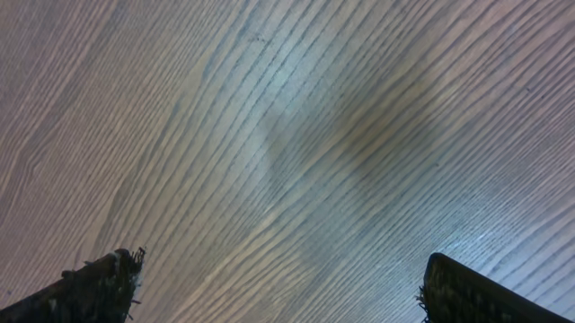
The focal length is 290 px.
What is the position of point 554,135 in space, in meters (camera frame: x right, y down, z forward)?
(0.198, -0.018, 0.212)

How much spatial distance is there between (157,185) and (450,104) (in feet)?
0.85

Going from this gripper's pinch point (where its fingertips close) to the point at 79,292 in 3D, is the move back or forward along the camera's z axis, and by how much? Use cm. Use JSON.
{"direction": "back", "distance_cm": 2.5}

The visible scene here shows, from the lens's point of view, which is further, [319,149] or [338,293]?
[338,293]

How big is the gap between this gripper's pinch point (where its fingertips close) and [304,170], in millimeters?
155

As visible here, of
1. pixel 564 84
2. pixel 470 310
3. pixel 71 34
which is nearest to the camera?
pixel 470 310

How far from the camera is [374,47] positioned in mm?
219

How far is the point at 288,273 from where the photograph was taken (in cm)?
26.9

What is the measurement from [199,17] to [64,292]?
224 mm

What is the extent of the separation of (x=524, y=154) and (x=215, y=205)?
9.96 inches

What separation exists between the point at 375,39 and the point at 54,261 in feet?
1.26

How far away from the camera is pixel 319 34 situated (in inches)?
8.79

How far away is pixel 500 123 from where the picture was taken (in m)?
0.22

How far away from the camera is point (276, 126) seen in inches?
9.56

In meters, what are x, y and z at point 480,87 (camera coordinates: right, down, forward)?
(0.144, -0.054, 0.213)

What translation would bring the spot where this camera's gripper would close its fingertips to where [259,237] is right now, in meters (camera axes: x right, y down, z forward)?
(-0.023, 0.036, 0.171)

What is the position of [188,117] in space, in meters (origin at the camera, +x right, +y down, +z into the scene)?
(-0.084, -0.037, 0.253)

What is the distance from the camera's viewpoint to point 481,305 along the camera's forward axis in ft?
0.22

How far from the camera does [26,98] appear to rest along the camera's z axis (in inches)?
10.82

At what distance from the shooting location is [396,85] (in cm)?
22.2

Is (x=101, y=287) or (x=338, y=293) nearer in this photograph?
(x=101, y=287)

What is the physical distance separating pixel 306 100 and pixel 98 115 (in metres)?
0.19

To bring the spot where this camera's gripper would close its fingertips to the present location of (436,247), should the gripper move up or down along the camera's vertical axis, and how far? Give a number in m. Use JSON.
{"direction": "down", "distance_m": 0.038}

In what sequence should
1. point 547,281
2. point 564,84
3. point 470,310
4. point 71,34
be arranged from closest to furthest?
point 470,310
point 564,84
point 547,281
point 71,34

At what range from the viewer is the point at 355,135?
23.4cm

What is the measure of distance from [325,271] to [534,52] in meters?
0.23

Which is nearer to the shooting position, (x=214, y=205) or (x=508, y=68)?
(x=508, y=68)
